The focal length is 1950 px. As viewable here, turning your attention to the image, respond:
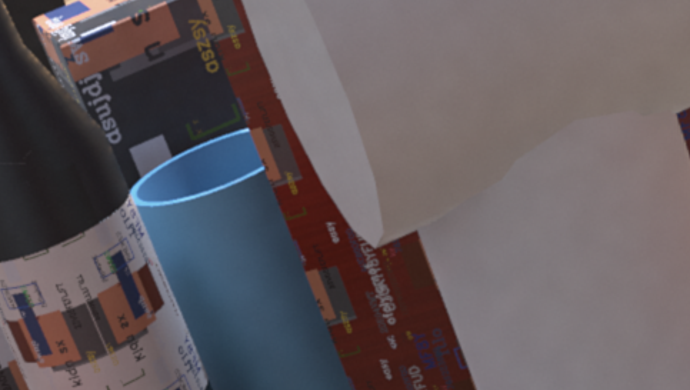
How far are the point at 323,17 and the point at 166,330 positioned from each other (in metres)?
0.23

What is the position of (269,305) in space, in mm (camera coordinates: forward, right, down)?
(714, -28, 40)

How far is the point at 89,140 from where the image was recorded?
0.67m

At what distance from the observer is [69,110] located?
2.186ft

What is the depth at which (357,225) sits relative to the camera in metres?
0.54

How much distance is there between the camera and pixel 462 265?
0.54 metres

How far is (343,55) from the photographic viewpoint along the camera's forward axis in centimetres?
48.0

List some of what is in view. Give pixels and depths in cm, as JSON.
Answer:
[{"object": "bottle", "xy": [60, 240], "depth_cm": 65.8}]

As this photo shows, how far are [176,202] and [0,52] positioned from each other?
0.09 meters

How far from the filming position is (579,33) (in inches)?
19.46

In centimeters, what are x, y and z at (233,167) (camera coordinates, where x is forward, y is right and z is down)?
(76.8, -4.4, -1.1)

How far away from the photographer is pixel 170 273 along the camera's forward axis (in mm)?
724

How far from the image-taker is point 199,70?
76.9 cm
